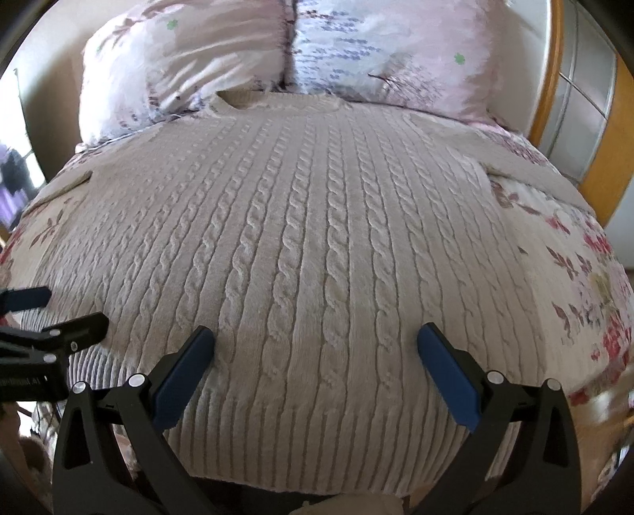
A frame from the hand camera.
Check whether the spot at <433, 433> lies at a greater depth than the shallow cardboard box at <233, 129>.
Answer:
not in this picture
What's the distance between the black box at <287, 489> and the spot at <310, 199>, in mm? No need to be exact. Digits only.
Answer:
not visible
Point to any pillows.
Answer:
<254, 53>
